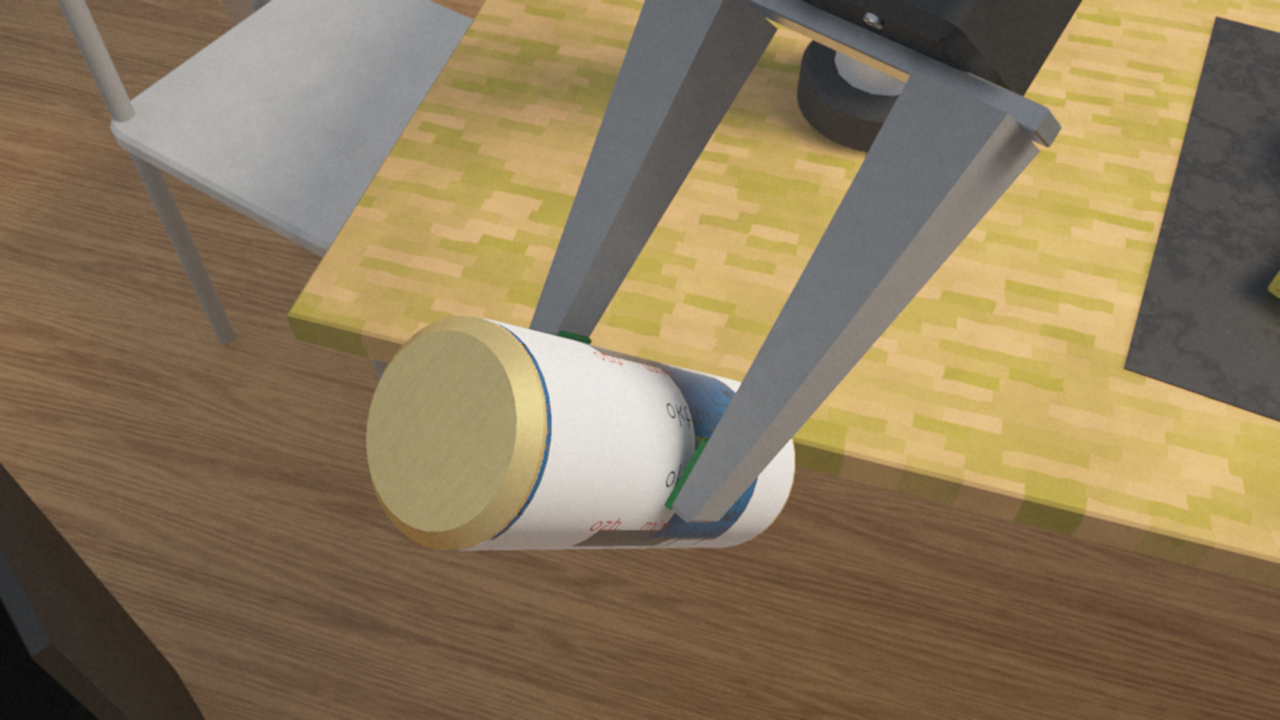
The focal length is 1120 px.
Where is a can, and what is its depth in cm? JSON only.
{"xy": [548, 444], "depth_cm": 24.1}
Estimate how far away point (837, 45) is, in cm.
28.2
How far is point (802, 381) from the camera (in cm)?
26.8
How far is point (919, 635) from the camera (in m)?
1.510
